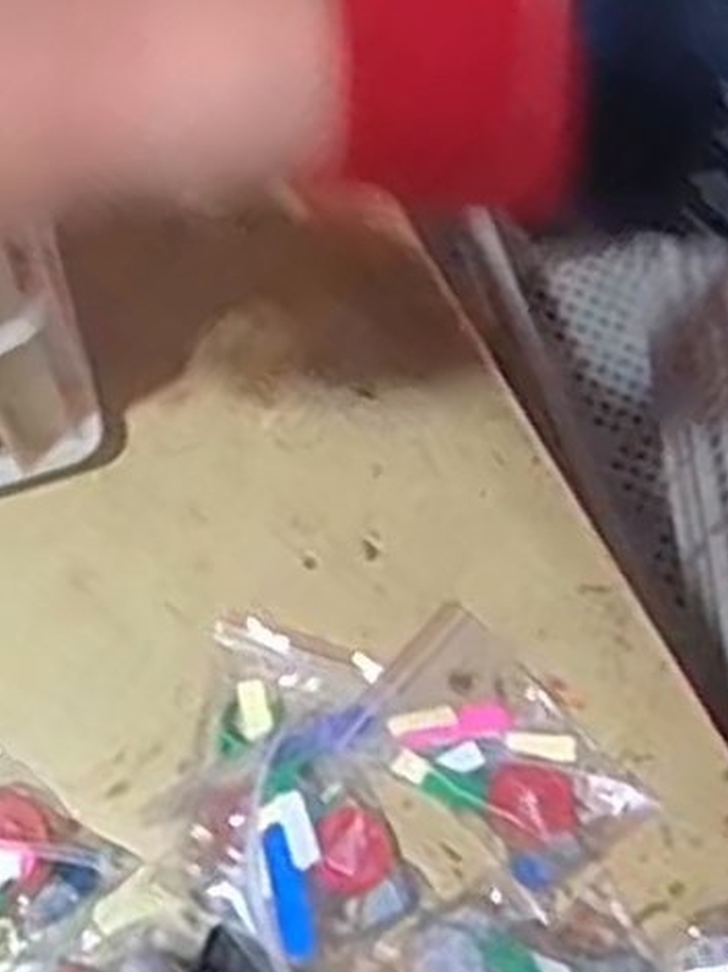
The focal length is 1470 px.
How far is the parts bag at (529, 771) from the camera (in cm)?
59.0
